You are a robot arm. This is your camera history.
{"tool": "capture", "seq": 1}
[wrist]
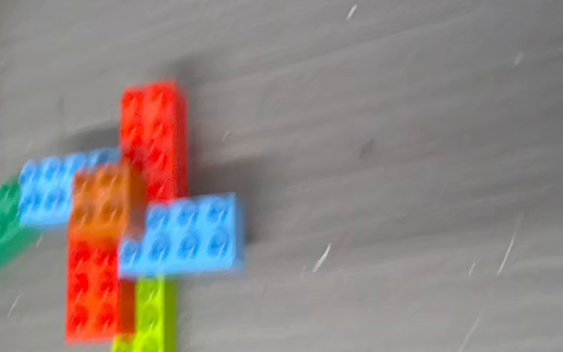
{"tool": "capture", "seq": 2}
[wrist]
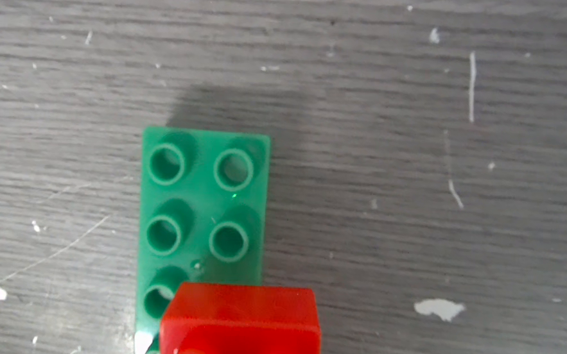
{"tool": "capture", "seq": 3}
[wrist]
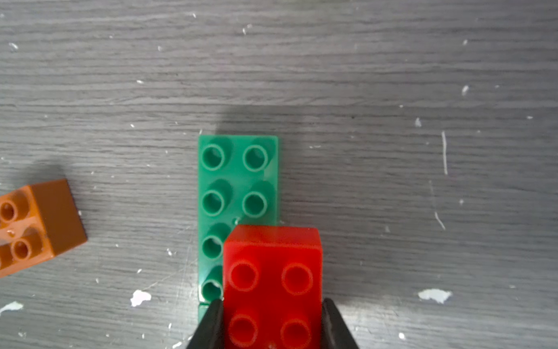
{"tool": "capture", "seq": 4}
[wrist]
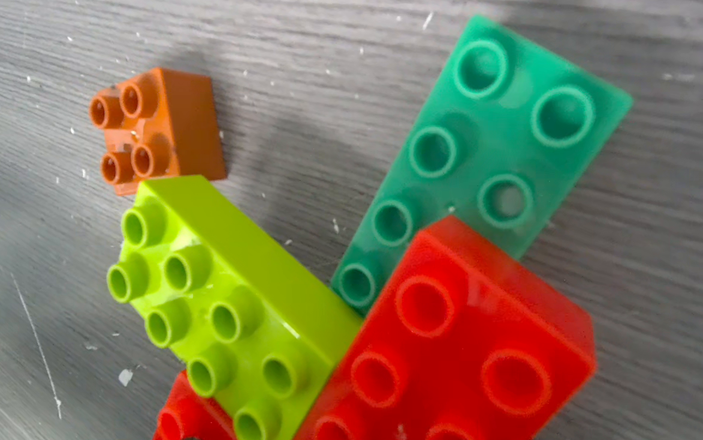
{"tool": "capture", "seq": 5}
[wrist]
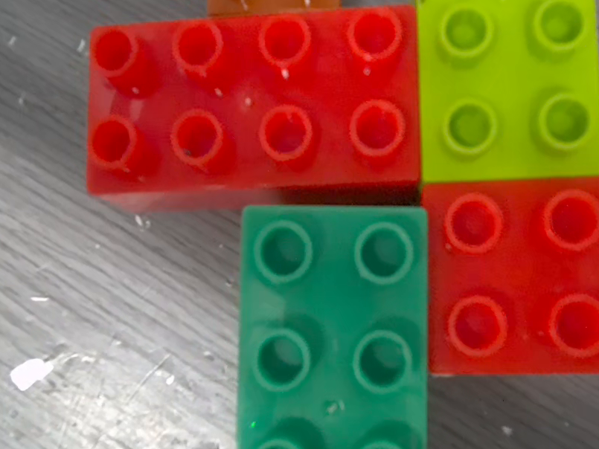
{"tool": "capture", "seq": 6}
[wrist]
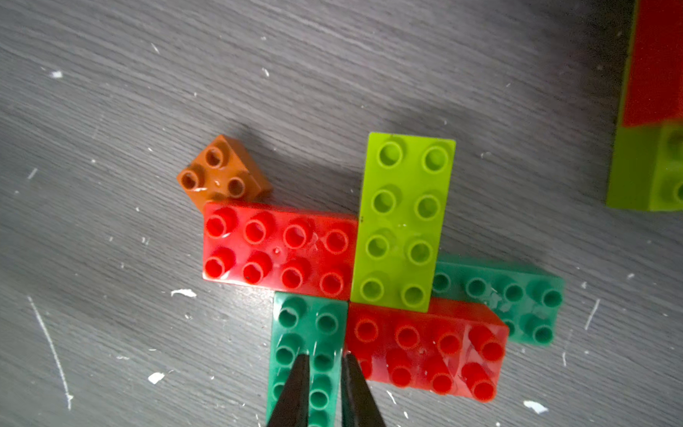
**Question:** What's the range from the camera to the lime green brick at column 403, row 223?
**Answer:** approximately 9.6 centimetres

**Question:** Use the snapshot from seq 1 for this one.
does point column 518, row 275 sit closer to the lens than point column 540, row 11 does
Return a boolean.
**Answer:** true

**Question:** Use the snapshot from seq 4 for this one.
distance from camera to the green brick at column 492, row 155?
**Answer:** approximately 7.5 centimetres

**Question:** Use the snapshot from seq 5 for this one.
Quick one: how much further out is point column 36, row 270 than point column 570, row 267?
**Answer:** approximately 6.1 centimetres

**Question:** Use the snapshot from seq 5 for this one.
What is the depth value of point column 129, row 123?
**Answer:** approximately 9.6 centimetres

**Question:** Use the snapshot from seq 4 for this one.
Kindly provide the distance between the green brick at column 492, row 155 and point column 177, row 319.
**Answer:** approximately 7.9 centimetres

